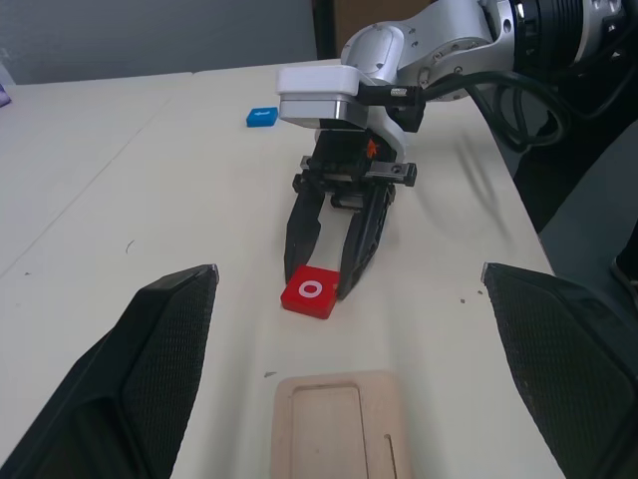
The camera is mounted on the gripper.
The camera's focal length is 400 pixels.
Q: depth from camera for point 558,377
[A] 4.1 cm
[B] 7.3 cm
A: B
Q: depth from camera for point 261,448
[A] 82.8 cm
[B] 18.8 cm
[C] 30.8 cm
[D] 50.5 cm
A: B
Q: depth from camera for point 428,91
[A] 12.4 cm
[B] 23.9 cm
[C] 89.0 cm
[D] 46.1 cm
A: B
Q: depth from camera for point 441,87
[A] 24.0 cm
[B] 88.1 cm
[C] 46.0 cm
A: A
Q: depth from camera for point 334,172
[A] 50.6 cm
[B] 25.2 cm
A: B
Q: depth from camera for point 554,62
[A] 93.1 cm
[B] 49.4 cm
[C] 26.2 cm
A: C
